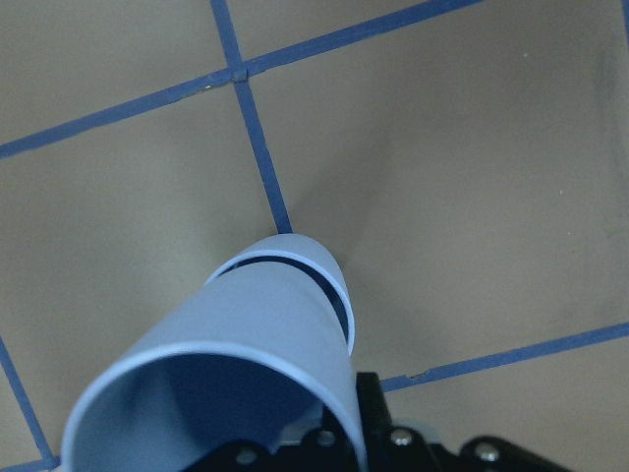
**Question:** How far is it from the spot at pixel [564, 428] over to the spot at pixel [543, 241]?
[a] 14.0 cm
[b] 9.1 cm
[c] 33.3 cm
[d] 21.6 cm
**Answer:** [a] 14.0 cm

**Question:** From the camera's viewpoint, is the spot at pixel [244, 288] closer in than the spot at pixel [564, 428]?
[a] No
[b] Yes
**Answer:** [b] Yes

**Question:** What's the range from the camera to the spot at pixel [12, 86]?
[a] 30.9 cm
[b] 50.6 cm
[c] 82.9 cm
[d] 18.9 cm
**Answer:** [a] 30.9 cm

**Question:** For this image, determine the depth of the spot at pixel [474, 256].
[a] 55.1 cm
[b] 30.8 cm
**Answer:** [b] 30.8 cm

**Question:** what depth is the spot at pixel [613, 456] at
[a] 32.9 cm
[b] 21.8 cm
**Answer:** [a] 32.9 cm

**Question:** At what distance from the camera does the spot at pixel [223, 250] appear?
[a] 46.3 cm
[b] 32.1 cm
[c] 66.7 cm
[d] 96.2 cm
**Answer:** [b] 32.1 cm

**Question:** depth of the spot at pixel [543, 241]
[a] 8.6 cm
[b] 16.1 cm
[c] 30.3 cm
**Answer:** [c] 30.3 cm

